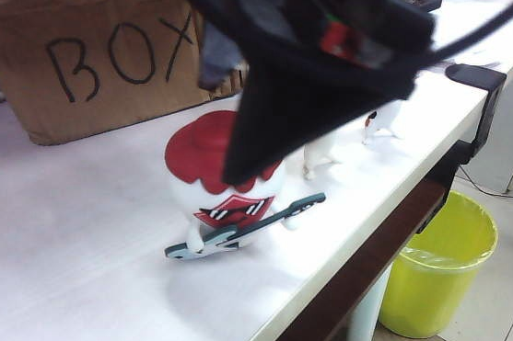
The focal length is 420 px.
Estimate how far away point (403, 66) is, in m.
0.121
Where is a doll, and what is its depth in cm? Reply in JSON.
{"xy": [222, 196], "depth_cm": 20.4}
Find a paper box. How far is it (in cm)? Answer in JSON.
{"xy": [98, 72], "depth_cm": 32.0}
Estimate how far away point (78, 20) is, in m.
0.295
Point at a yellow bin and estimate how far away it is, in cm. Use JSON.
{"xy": [438, 265], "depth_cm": 83.8}
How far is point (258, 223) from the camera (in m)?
0.220
